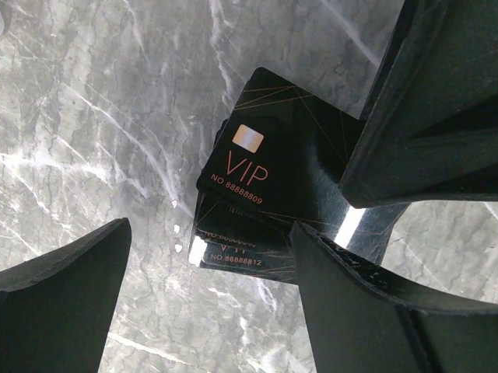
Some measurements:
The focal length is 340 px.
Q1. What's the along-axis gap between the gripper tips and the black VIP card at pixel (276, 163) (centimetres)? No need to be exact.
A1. Roughly 2 cm ahead of the tips.

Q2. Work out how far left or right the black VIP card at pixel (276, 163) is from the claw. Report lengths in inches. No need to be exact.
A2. Should be 1 in to the right.

